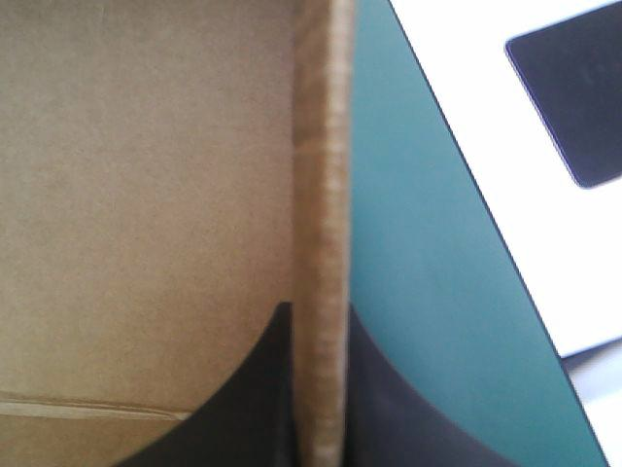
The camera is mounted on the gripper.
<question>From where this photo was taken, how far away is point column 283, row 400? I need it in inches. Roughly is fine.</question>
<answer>3</answer>
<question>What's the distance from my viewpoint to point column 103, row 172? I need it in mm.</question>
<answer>192</answer>
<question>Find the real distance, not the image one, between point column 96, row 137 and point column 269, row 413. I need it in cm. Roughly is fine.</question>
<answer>16</answer>
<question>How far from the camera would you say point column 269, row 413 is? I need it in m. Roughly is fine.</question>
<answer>0.07</answer>
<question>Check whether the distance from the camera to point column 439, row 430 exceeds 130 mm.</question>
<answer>No.</answer>
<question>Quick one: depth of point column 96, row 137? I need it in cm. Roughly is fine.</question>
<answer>19</answer>
